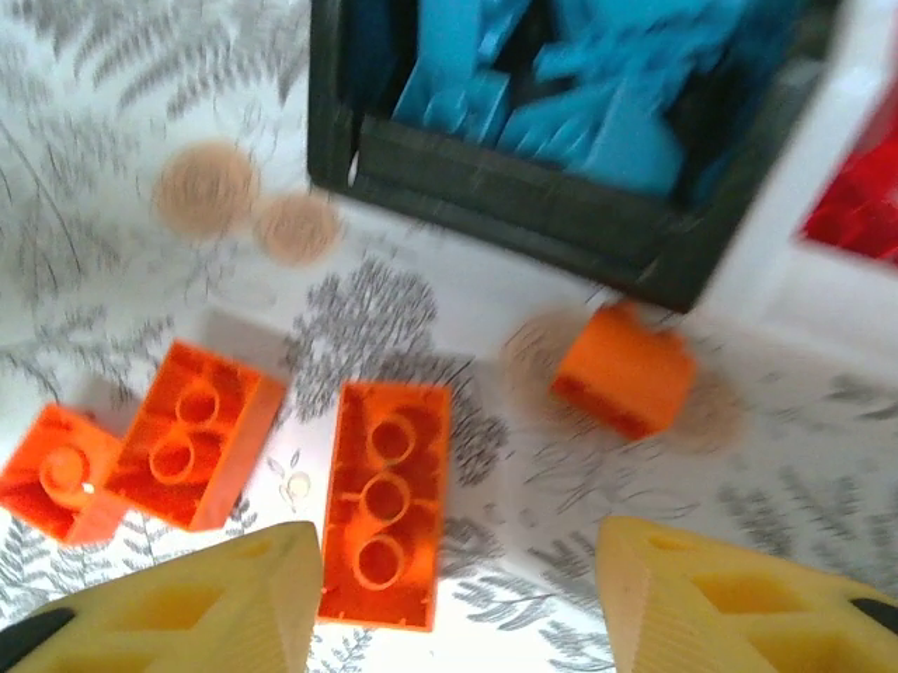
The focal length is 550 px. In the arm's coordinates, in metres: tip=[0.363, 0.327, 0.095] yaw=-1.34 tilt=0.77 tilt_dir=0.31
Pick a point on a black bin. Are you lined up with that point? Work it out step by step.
Black bin: at (491, 211)
Going straight down, the gripper lands at: (477, 534)
Gap right in the image ≈ 0.008 m
Gap up in the image ≈ 0.085 m
Image right, in the arm's axes = (cos(yaw), sin(yaw)) = (cos(-1.34), sin(-1.34)) = (0.229, -0.973)
Image up, in the arm's axes = (-sin(yaw), cos(yaw)) = (0.973, 0.229)
Move = gap right · image right + gap up · image up = 0.008 · (0.229, -0.973) + 0.085 · (0.973, 0.229) = (0.085, 0.012) m
Goal = tip + move = (0.363, 0.327) + (0.085, 0.012) = (0.448, 0.339) m
Length of the move = √(0.085² + 0.012²) = 0.086 m
Lined up (within 0.02 m)? 0.086 ≥ 0.02, so no
